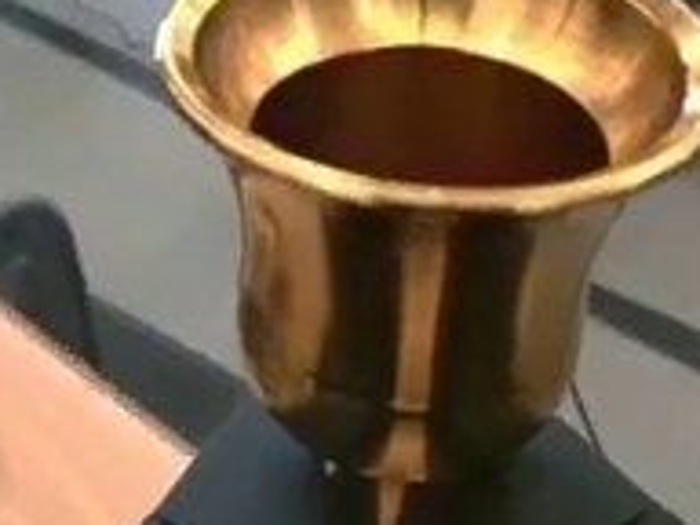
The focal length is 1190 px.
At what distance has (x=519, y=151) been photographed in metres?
0.096

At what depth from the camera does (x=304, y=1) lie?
9.4 cm

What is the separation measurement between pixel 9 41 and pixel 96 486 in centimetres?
227.4

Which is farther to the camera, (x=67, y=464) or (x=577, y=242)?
(x=67, y=464)

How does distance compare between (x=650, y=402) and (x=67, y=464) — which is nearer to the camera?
(x=67, y=464)

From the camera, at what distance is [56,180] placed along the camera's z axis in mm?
2002

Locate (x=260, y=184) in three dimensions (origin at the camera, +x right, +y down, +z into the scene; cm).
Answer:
(-0.6, -0.5, 7.7)

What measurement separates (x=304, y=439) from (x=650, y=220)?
183.5 centimetres

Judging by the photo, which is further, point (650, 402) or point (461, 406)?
point (650, 402)

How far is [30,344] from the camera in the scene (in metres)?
0.280

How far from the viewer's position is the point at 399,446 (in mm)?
84

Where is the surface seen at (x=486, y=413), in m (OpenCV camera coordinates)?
(0.009, 0.010, 0.083)

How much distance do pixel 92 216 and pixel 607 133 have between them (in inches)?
74.14

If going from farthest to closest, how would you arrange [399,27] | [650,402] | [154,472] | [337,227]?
[650,402], [154,472], [399,27], [337,227]

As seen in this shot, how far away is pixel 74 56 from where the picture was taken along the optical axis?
2306mm

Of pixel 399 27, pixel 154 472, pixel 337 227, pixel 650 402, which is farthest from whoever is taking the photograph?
pixel 650 402

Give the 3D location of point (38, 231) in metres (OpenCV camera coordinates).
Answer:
(-0.132, -0.013, 0.494)

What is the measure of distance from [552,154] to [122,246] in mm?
1815

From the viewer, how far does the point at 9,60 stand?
232.1 centimetres

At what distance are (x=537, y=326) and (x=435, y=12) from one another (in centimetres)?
2.9

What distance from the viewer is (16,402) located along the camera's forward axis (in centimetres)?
26.7

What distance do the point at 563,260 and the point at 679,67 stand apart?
0.018m

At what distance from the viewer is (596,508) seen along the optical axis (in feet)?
0.257
